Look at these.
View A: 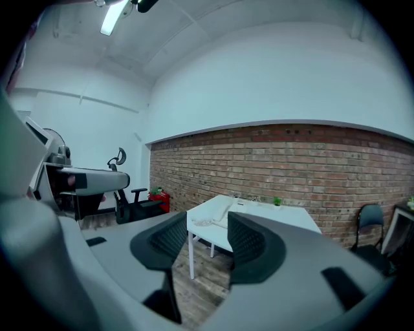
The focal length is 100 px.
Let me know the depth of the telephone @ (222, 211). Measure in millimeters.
around 502 millimetres
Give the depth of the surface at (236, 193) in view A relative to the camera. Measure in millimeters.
around 887 millimetres
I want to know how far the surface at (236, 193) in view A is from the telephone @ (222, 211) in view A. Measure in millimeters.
around 435 millimetres
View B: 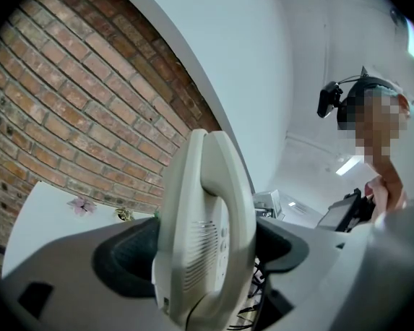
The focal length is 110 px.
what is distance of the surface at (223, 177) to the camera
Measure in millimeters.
around 71 millimetres
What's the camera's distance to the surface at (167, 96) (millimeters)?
around 395 millimetres
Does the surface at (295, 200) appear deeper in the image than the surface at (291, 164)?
yes
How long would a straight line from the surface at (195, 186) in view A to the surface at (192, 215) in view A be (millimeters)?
around 618 millimetres
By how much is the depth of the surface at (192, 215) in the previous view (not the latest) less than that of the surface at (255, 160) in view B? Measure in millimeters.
492 millimetres
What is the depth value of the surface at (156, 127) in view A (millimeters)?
around 1538 millimetres
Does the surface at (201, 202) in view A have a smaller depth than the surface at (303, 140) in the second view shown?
yes
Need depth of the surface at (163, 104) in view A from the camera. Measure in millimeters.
around 1457 millimetres
